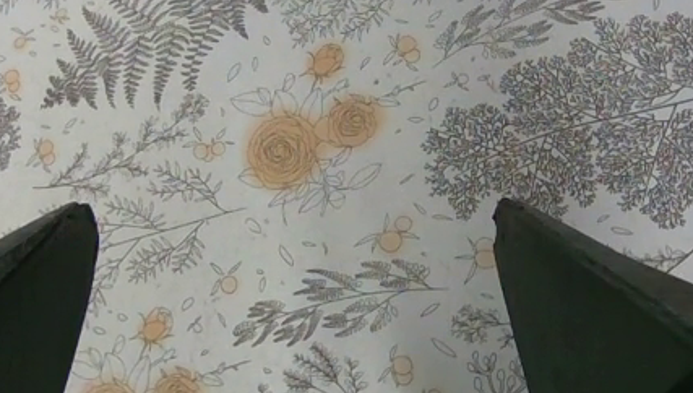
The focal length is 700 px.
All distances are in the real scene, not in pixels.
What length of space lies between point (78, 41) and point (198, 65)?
88 millimetres

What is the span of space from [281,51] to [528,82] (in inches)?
5.37

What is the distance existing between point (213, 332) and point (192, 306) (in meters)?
0.019

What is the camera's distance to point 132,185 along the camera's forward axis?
40.1 centimetres

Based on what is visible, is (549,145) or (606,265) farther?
(549,145)

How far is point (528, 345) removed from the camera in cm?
13.5

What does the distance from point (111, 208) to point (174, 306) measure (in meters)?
0.070

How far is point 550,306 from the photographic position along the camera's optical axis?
12.1cm

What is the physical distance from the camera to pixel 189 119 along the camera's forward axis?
40.1 centimetres

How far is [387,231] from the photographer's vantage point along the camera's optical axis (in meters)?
0.364

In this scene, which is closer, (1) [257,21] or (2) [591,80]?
(2) [591,80]

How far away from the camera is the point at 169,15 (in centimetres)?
41.7

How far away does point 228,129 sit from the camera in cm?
39.4

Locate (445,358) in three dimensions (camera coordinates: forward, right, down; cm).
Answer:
(34.8, 4.6, 7.6)

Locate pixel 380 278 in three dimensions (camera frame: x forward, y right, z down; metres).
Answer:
(0.361, 0.016, 0.040)

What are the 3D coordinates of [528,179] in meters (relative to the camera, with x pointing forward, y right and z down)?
(0.353, 0.089, -0.009)

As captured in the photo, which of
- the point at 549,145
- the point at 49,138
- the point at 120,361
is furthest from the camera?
the point at 49,138

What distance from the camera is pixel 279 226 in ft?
1.237

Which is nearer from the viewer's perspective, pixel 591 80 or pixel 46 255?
pixel 46 255

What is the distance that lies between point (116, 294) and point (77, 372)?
0.047 m

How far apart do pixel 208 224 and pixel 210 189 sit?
2.0cm

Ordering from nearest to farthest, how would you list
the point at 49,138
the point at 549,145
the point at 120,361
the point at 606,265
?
the point at 606,265, the point at 549,145, the point at 120,361, the point at 49,138

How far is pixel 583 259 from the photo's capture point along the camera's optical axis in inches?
4.29
